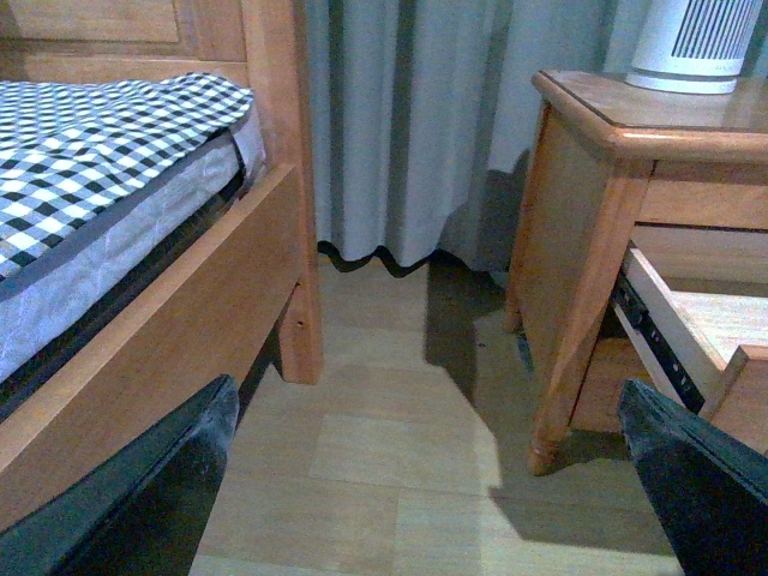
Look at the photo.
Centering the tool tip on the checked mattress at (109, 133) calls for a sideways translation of 219 millimetres left.
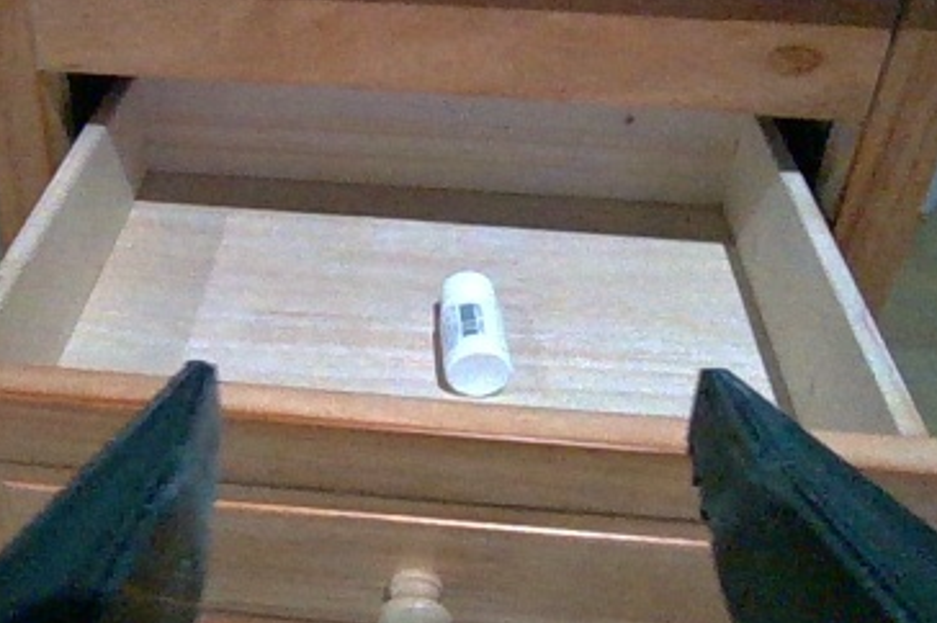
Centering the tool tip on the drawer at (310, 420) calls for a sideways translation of 23 millimetres left.
